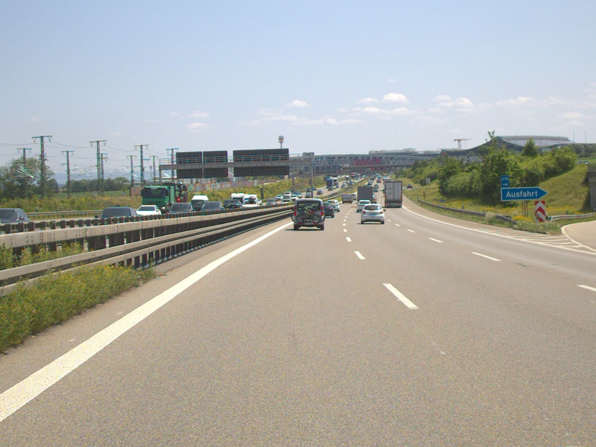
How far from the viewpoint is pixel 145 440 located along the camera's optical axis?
8.62 meters

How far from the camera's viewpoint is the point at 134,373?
39.6ft

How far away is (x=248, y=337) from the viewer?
1546cm

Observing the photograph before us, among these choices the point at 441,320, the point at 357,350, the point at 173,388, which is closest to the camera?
the point at 173,388

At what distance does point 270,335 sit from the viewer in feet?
51.6

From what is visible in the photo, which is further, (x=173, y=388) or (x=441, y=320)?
(x=441, y=320)

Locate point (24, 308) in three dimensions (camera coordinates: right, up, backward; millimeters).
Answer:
(-2980, -916, -14538)

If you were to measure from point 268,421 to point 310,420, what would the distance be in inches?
12.2

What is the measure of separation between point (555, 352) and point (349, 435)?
5.70 meters

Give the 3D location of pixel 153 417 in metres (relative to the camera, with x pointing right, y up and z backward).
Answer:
(-1.04, -1.38, -9.59)

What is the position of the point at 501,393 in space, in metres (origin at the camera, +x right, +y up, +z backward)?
(1.69, -1.40, -11.05)

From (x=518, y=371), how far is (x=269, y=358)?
8.41 ft

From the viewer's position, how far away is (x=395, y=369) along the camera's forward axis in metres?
12.6

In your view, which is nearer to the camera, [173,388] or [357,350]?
[173,388]

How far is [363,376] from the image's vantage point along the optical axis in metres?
12.0

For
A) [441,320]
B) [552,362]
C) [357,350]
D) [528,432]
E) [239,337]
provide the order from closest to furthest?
[528,432], [552,362], [357,350], [239,337], [441,320]

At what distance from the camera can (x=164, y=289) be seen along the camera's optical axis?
2378 cm

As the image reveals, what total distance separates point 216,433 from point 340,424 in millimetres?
921

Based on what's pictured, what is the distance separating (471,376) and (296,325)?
5200 mm

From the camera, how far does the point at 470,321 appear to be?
58.9 ft

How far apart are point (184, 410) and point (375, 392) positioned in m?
1.78

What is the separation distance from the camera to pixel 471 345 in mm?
14770
